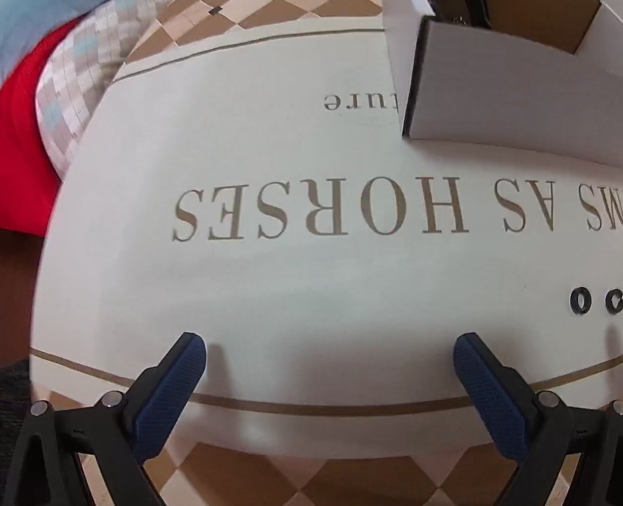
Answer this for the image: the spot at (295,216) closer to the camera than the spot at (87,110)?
Yes.
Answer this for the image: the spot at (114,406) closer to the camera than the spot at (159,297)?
Yes.
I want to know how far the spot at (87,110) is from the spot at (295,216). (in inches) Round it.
About 10 inches.
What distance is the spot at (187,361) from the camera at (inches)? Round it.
About 4 inches.
